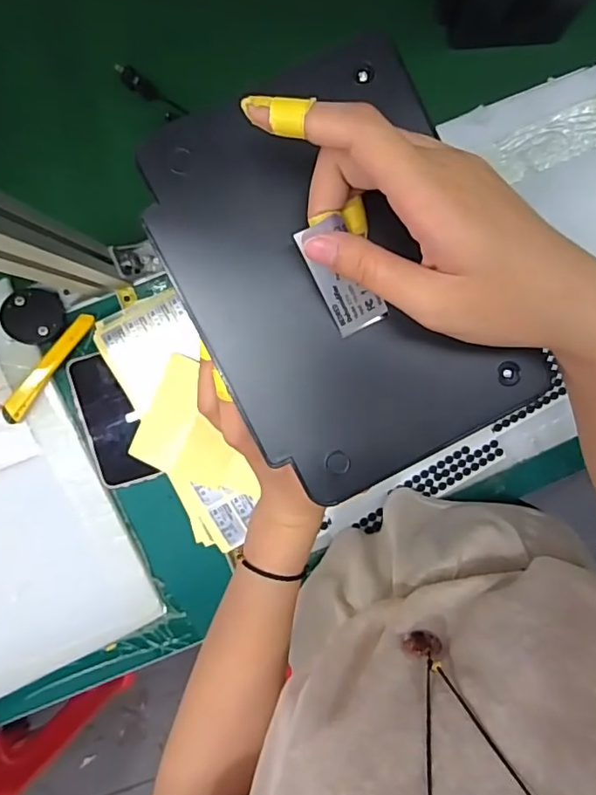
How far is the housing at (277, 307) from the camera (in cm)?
25.2
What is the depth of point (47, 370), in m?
0.570
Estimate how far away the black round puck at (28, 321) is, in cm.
57.4
